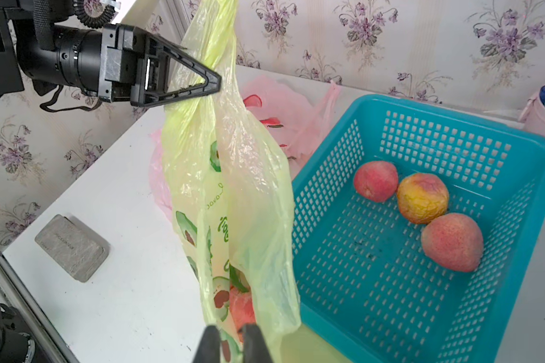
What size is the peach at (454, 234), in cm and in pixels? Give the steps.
True span ≈ 6.8 cm
Endpoints: (444, 267), (461, 214)
Span in pixels = √((461 - 444)² + (267 - 214)²) = 56 px
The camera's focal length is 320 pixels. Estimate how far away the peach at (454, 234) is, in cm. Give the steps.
Distance from the camera = focal length · true span / span in pixels = 320 · 6.8 / 56 = 38.9 cm
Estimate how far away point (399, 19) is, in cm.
60.6
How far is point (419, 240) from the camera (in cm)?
47.1
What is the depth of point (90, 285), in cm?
57.9
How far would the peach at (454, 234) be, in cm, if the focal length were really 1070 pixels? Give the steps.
Distance from the camera = focal length · true span / span in pixels = 1070 · 6.8 / 56 = 129.9 cm
